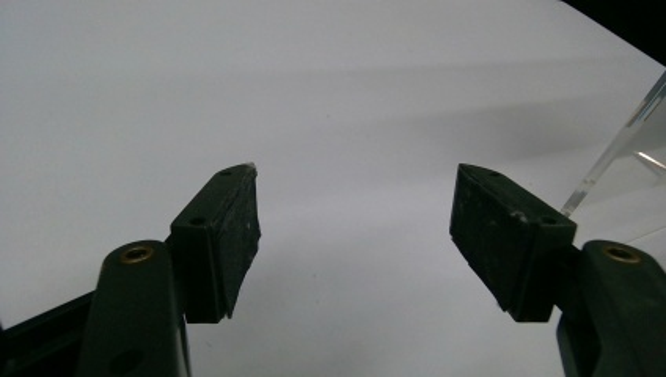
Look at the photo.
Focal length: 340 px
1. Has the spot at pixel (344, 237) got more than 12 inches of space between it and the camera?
nope
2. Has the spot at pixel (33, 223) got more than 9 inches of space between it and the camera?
nope
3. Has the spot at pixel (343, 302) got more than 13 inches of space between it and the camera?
nope
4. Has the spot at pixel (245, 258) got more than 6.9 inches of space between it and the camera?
nope
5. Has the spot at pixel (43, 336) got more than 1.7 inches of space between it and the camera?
yep
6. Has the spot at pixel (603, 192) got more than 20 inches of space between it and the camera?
nope
